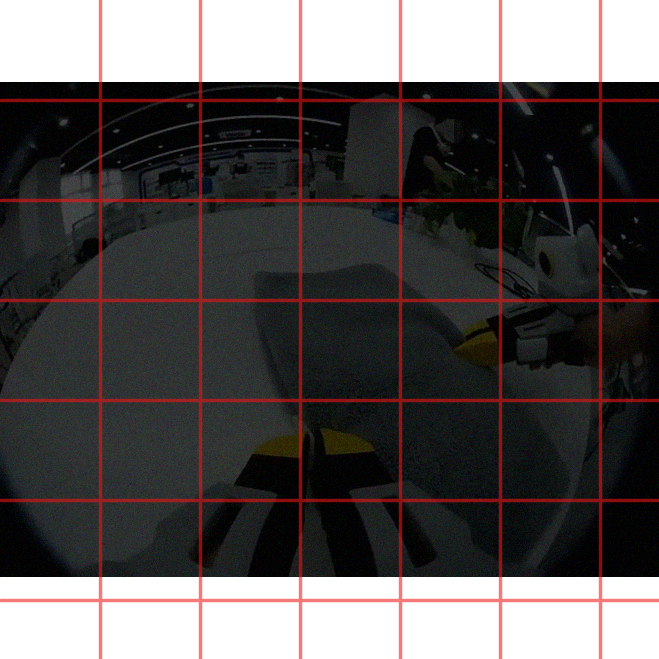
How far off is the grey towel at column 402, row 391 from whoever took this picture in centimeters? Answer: 13.6
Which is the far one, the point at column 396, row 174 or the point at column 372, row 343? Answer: point at column 396, row 174
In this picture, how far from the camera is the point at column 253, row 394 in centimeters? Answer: 14.6
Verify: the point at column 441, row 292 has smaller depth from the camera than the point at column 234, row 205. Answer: Yep
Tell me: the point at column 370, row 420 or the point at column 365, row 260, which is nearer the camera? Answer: point at column 370, row 420
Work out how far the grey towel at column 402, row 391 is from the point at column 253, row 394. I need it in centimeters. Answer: 10.3
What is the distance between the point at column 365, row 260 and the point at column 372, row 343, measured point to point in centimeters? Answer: 24.2
